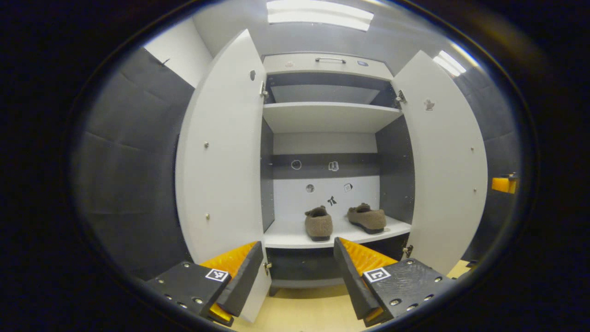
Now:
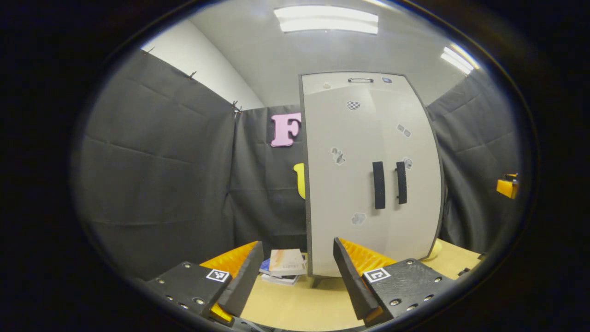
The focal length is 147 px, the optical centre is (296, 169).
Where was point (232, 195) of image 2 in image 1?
hidden
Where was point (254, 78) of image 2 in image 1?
hidden
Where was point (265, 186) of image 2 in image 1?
hidden
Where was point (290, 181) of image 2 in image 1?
hidden
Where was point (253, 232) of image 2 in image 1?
hidden
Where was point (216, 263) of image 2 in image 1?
on the gripper
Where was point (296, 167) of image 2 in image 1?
hidden
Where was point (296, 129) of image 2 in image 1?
hidden
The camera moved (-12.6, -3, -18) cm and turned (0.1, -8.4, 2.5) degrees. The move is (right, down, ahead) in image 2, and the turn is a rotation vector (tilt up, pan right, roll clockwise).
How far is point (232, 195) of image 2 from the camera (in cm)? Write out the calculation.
Match in image 1: hidden, so can't triangulate
Depth by eye ≈ 121.7 cm
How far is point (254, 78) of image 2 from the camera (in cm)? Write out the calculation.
Match in image 1: hidden, so can't triangulate
Depth by eye ≈ 209.5 cm
